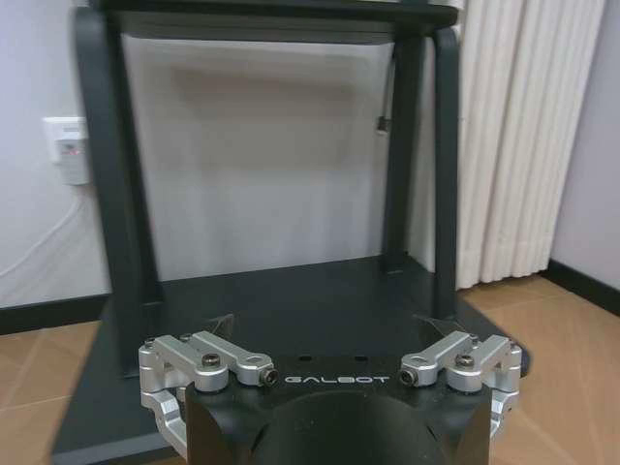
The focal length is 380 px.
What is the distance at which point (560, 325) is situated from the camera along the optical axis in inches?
32.51

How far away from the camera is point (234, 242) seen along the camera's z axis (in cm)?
88.2

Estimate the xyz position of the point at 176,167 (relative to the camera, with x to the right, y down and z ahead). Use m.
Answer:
(-0.268, -0.143, 0.786)

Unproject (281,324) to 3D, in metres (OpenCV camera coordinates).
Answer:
(-0.045, 0.160, 0.688)

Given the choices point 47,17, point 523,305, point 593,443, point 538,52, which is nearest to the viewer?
point 593,443

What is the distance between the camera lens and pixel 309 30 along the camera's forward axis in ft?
1.870

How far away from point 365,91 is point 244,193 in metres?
0.353

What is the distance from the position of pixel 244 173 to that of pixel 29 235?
17.52 inches

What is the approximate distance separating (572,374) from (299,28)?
0.757 m

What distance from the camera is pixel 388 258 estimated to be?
2.820 ft

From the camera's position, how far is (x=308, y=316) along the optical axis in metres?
0.712

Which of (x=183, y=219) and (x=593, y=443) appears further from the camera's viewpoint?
(x=183, y=219)

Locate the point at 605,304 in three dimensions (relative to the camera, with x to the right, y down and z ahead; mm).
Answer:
(700, 161, 879)

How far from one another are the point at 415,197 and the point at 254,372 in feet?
2.697

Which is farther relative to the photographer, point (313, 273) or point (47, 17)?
point (313, 273)

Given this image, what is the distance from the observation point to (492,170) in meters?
0.844

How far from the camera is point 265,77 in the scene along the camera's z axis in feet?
2.540

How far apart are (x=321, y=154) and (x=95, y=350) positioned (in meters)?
0.588

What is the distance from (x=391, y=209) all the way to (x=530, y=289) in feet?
1.541

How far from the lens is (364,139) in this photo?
88.6 centimetres

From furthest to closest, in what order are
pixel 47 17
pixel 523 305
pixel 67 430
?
pixel 523 305 > pixel 47 17 > pixel 67 430

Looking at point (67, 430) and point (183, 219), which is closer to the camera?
point (67, 430)

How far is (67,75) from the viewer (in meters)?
0.672
